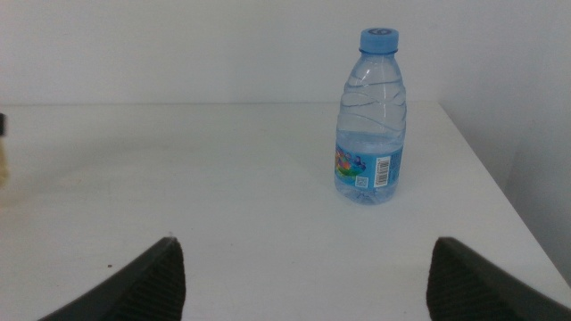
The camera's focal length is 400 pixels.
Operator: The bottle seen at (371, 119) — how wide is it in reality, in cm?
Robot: 5.9cm
